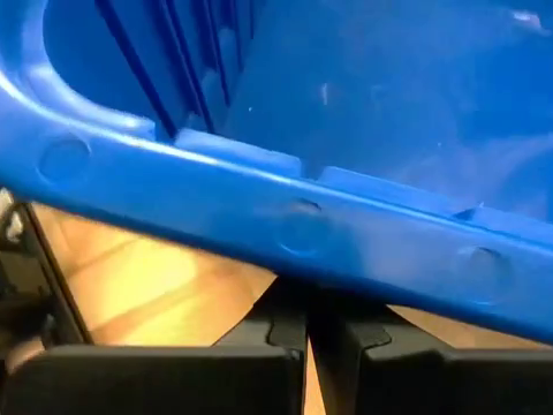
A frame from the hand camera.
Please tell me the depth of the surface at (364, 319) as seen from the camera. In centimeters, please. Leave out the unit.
6.7
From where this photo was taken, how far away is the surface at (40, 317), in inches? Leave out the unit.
8.7
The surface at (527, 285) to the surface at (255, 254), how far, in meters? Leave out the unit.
0.052
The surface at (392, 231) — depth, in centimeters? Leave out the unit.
7.1
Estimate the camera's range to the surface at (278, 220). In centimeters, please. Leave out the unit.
7.1
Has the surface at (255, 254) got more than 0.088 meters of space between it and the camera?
No
